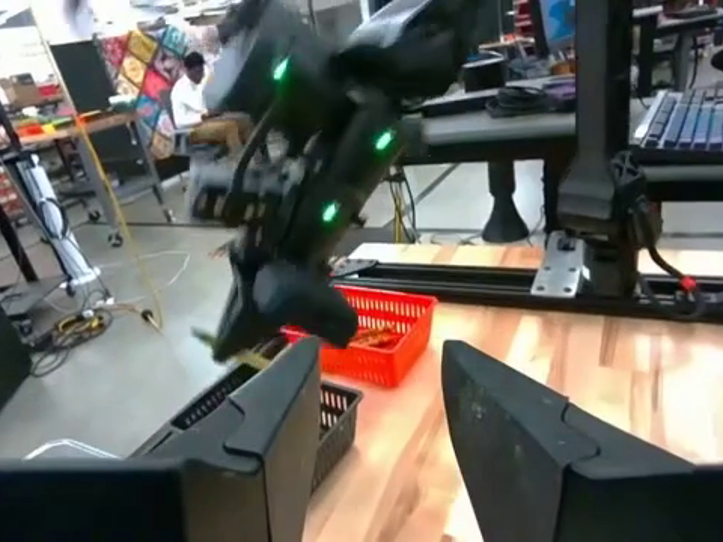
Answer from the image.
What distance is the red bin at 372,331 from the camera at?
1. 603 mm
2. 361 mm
1
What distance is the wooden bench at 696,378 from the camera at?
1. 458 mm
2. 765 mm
1
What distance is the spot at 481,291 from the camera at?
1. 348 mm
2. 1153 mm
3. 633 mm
3
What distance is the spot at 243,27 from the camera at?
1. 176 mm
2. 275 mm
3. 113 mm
2
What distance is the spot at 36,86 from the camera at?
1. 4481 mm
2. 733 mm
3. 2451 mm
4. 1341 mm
1
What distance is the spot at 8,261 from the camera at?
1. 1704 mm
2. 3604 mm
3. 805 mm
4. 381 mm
2
